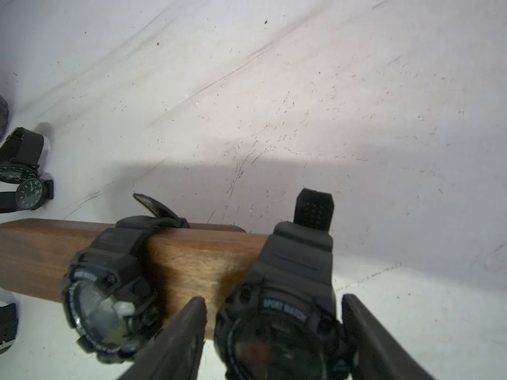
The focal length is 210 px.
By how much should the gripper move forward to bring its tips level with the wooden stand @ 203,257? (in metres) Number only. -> 0.013
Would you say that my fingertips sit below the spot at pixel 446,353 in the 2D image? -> no
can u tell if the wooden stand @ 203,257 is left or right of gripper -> left
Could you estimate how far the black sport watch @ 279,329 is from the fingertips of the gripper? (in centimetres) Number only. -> 2.7
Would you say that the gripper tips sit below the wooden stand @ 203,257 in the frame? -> yes
